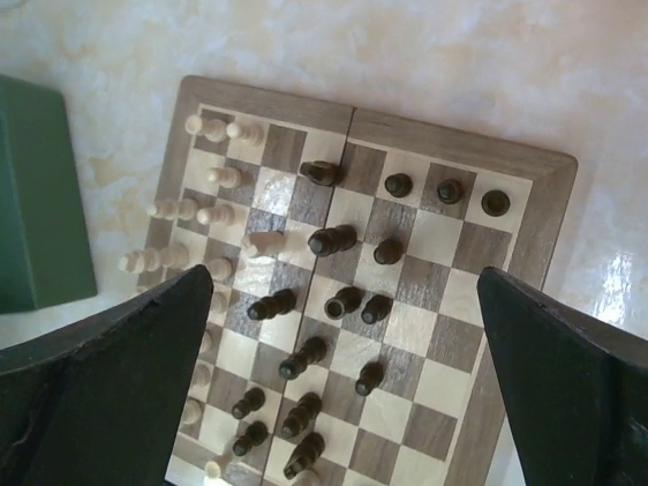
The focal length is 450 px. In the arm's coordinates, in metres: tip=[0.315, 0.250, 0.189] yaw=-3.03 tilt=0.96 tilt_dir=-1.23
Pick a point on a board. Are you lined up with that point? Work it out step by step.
Board: at (423, 432)
Spot straight below the gripper: (418, 259)
Offset right in the picture ~ 0.004 m
Offset up in the picture ~ -0.112 m
Picture right, in the arm's axes = (cos(yaw), sin(yaw)) = (cos(-3.03), sin(-3.03)) = (-0.994, -0.111)
Picture up, in the arm's axes = (-sin(yaw), cos(yaw)) = (0.111, -0.994)
Move = offset right * picture right + offset up * picture up = 0.004 * (-0.994, -0.111) + (-0.112) * (0.111, -0.994) = (-0.016, 0.111) m
Goal = tip + move = (0.315, 0.250) + (-0.016, 0.111) = (0.299, 0.361) m
Length of the move = sqrt((-0.016)**2 + 0.111**2) = 0.112 m
Lined up (within 0.02 m)? 0.112 >= 0.02, so no
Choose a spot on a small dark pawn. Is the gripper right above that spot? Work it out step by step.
Small dark pawn: at (306, 410)
Spot straight below the gripper: (418, 259)
Offset right in the picture ~ -0.071 m
Offset up in the picture ~ -0.100 m
Picture right, in the arm's axes = (cos(yaw), sin(yaw)) = (cos(-3.03), sin(-3.03)) = (-0.994, -0.111)
Picture up, in the arm's axes = (-sin(yaw), cos(yaw)) = (0.111, -0.994)
Move = offset right * picture right + offset up * picture up = -0.071 * (-0.994, -0.111) + (-0.100) * (0.111, -0.994) = (0.059, 0.107) m
Goal = tip + move = (0.315, 0.250) + (0.059, 0.107) = (0.374, 0.357) m
Length of the move = sqrt(0.059**2 + 0.107**2) = 0.122 m
Lined up (within 0.02 m)? 0.122 >= 0.02, so no
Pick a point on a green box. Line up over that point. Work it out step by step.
Green box: at (39, 262)
Spot straight below the gripper: (418, 259)
Offset right in the picture ~ -0.295 m
Offset up in the picture ~ -0.008 m
Picture right, in the arm's axes = (cos(yaw), sin(yaw)) = (cos(-3.03), sin(-3.03)) = (-0.994, -0.111)
Picture up, in the arm's axes = (-sin(yaw), cos(yaw)) = (0.111, -0.994)
Move = offset right * picture right + offset up * picture up = -0.295 * (-0.994, -0.111) + (-0.008) * (0.111, -0.994) = (0.292, 0.041) m
Goal = tip + move = (0.315, 0.250) + (0.292, 0.041) = (0.607, 0.291) m
Length of the move = sqrt(0.292**2 + 0.041**2) = 0.295 m
Lined up to begin with (within 0.02 m)? 0.295 >= 0.02, so no
